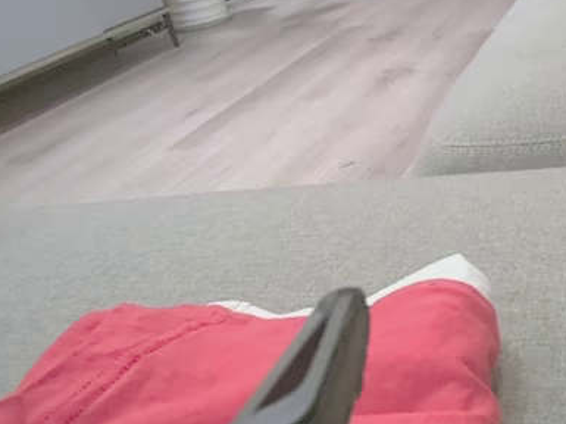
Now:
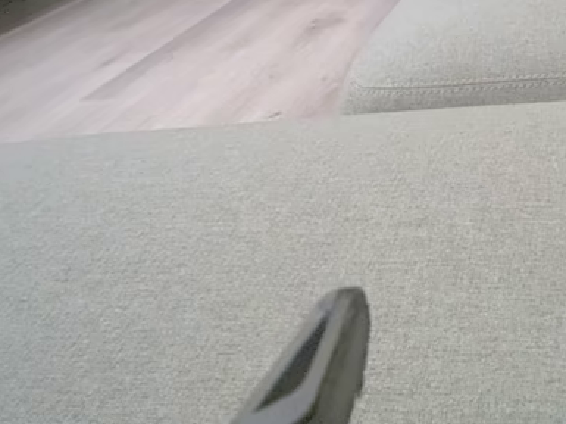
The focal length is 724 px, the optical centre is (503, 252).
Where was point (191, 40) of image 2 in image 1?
[269, 91]
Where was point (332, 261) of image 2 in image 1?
hidden
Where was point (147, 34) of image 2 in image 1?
[228, 85]
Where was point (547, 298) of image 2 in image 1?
out of view
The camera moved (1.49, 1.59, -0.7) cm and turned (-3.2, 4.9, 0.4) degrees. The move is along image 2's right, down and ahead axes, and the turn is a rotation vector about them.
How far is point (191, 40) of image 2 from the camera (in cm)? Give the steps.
In image 1: (269, 91)
Lens distortion: small
Corrected for the turn = (269, 91) rotated by (3.2, -4.9, -0.4) degrees = (193, 44)
Shift in y = 44 − 40 = 4 px, too small to triangulate
Estimated depth ≈ 211.8 cm
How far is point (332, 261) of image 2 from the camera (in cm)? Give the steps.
In image 1: hidden, so can't triangulate
Estimated depth ≈ 32.2 cm
